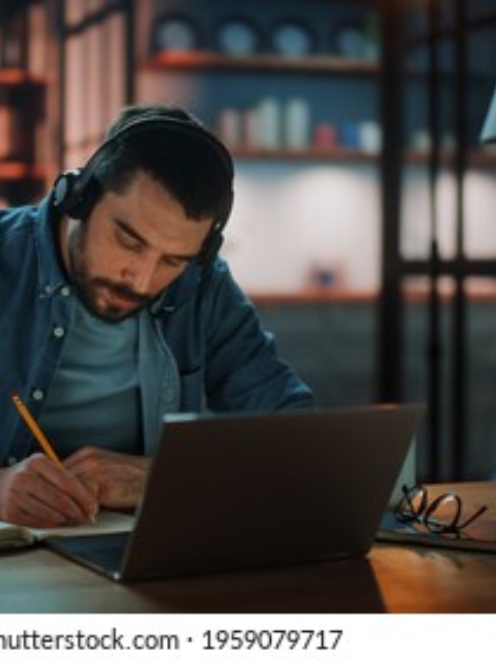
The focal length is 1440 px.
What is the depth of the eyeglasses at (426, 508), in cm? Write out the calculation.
Endpoints: (397, 504), (478, 518)
Actual size ~ 8.8 cm
Size in the image = sqrt((478 - 397)**2 + (518 - 504)**2) = 82 px
Distance = focal length * actual size / size in the image = 1440 * 8.8 / 82 = 154.5 cm
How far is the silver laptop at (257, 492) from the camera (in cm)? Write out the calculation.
Endpoints: (46, 539), (386, 508)
Actual size ~ 28.9 cm
Size in the image = sqrt((386 - 46)**2 + (539 - 508)**2) = 341 px
Distance = focal length * actual size / size in the image = 1440 * 28.9 / 341 = 122.0 cm
